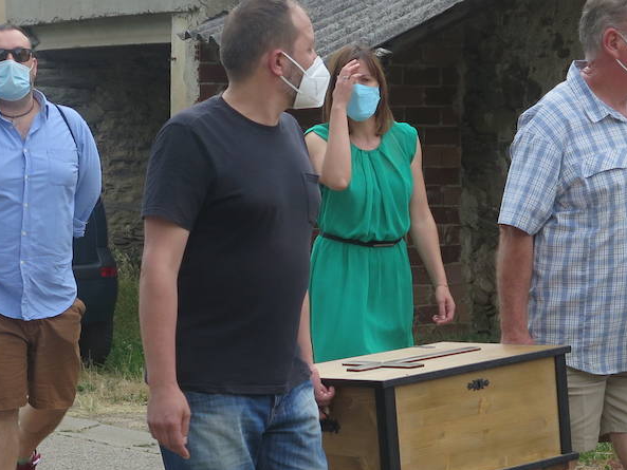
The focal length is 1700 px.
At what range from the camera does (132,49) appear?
1789 cm

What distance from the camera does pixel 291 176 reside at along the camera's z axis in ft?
14.8

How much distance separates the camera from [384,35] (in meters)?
10.6

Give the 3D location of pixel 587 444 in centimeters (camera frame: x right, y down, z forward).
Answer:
(86, 66, 534)

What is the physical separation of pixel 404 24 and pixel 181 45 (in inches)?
162

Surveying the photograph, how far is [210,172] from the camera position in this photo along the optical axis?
437 centimetres

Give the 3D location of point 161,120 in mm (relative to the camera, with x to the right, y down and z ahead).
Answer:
(-1650, -1234, 18437)

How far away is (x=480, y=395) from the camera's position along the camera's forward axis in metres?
4.99

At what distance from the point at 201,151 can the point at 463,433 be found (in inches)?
48.0

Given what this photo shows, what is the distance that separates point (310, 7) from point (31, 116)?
6750 millimetres

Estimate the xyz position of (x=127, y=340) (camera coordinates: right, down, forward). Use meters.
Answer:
(-1.35, 0.77, 12.30)

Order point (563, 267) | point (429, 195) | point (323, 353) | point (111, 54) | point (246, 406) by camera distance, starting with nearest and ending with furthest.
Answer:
point (246, 406)
point (563, 267)
point (323, 353)
point (429, 195)
point (111, 54)

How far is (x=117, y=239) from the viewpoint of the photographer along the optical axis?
721 inches

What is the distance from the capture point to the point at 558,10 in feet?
41.7

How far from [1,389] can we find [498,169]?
756 centimetres

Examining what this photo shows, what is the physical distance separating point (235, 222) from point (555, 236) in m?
1.31

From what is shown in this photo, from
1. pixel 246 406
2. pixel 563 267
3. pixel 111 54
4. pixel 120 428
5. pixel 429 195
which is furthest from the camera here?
pixel 111 54

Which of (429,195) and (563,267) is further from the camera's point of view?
(429,195)

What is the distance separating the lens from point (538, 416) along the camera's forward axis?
203 inches

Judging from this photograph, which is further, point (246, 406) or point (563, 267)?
point (563, 267)

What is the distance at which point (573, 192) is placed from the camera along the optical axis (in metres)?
5.29

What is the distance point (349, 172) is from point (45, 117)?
4.46 feet
